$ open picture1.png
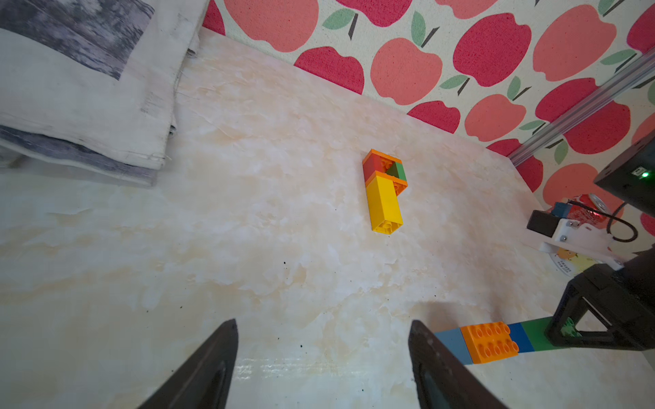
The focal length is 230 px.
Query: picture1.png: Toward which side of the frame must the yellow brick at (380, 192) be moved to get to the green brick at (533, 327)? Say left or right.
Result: right
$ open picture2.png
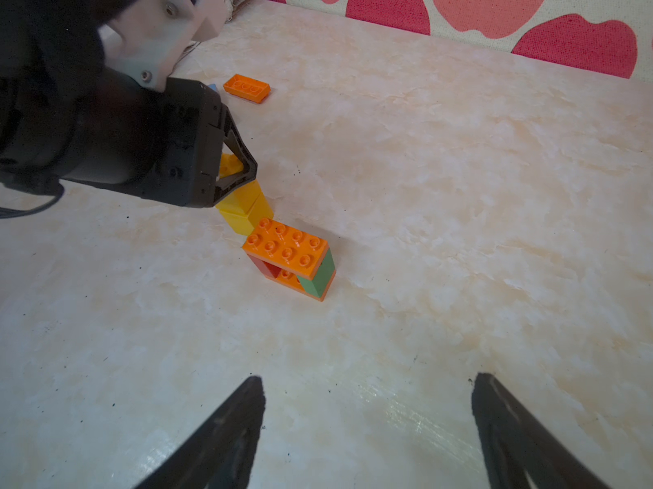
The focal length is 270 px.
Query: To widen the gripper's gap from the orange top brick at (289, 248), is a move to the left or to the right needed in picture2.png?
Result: right
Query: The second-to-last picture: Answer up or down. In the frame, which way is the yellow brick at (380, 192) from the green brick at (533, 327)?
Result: up
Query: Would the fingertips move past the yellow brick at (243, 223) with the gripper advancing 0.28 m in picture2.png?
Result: yes
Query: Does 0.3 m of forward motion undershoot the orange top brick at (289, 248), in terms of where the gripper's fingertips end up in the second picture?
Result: no
